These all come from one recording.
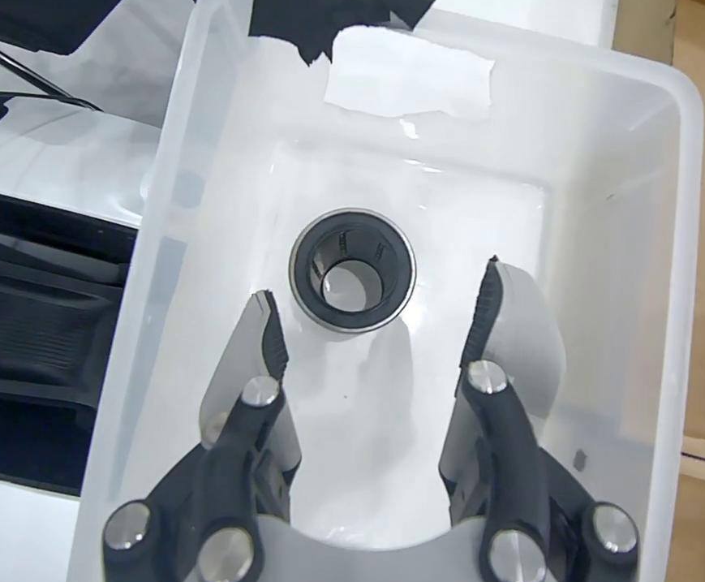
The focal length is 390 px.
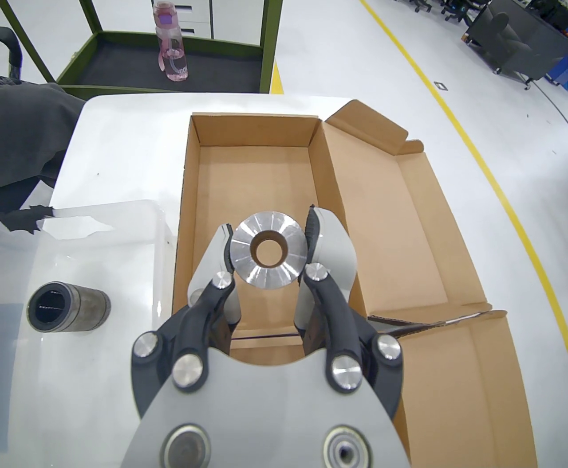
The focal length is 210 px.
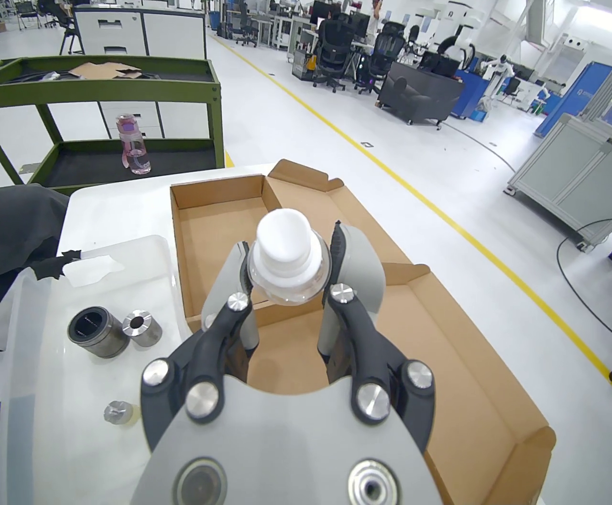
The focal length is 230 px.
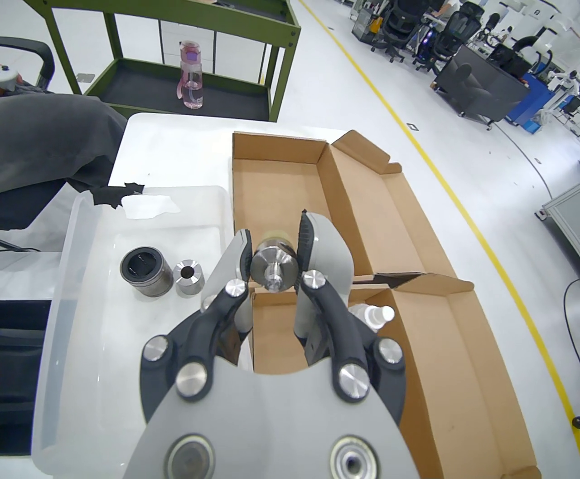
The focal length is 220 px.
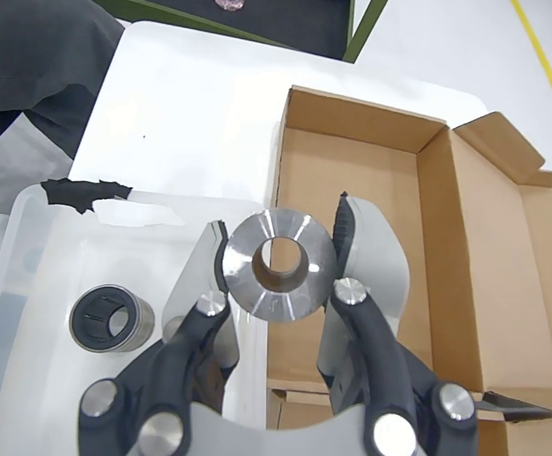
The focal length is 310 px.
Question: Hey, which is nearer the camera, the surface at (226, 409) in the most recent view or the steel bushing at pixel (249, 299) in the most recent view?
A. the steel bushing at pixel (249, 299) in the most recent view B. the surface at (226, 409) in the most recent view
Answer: A

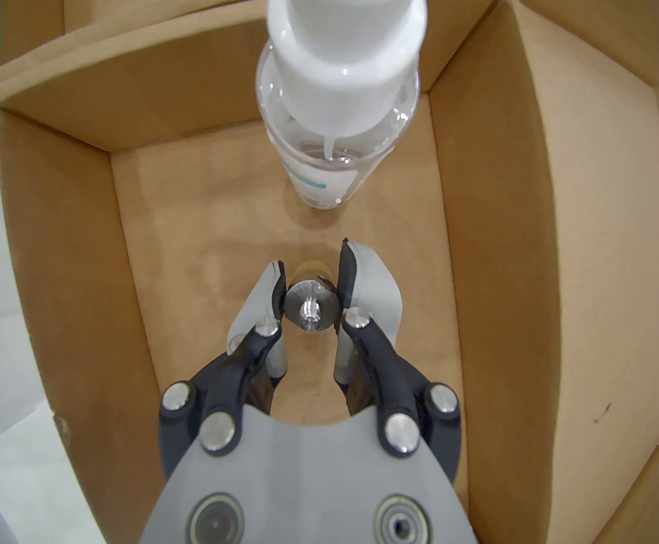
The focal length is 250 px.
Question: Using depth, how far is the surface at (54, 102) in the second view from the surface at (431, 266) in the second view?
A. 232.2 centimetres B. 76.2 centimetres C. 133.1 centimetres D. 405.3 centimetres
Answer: B

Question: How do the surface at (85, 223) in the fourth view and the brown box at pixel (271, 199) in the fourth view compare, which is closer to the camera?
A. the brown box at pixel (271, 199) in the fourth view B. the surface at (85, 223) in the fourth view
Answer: B

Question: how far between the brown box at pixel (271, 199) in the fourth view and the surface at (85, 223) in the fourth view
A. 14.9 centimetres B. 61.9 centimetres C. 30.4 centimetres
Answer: C

